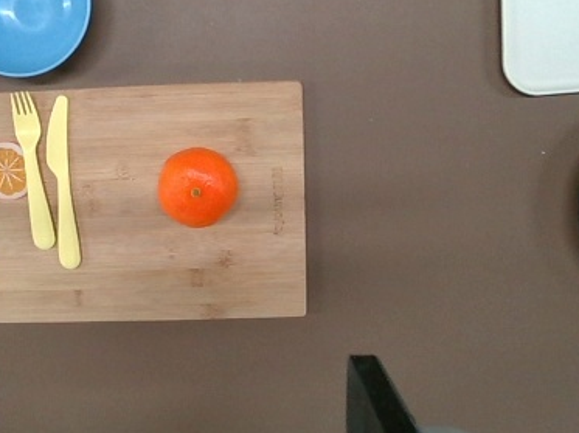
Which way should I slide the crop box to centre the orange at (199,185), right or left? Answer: Left
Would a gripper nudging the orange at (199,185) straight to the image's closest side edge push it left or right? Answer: Left
